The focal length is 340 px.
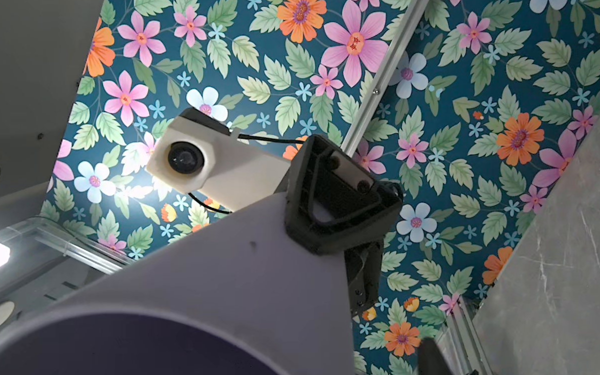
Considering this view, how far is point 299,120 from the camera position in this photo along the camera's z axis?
714 millimetres

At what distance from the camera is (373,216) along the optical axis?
6.48 inches

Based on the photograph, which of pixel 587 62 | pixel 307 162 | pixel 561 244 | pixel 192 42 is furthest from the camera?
pixel 192 42

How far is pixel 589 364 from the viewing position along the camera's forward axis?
378mm

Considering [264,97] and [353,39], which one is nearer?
[353,39]

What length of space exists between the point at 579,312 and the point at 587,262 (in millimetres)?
69

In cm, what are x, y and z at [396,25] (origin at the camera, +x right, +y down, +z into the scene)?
(18.7, -29.2, 60.6)

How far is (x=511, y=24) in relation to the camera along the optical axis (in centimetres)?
55.3

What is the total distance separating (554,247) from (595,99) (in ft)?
0.965

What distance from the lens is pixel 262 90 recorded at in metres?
0.715

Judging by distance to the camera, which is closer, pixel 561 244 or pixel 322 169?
pixel 322 169

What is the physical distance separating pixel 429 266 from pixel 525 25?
1.656 feet

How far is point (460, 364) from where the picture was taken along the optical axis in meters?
0.627

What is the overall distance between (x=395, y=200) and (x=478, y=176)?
1.887 ft

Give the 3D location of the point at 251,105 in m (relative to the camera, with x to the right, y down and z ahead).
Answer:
(-0.094, -0.165, 0.732)

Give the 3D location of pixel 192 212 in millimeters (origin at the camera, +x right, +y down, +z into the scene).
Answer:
(-238, 51, 849)

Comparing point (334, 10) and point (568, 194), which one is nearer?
point (568, 194)

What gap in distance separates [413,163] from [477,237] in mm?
212

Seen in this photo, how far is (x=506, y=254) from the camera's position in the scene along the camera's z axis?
687 millimetres

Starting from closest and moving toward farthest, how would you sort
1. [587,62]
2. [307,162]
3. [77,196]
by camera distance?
[307,162] → [587,62] → [77,196]

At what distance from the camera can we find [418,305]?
0.778m

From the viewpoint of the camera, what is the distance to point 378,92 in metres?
0.641

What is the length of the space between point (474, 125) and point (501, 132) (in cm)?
5.6
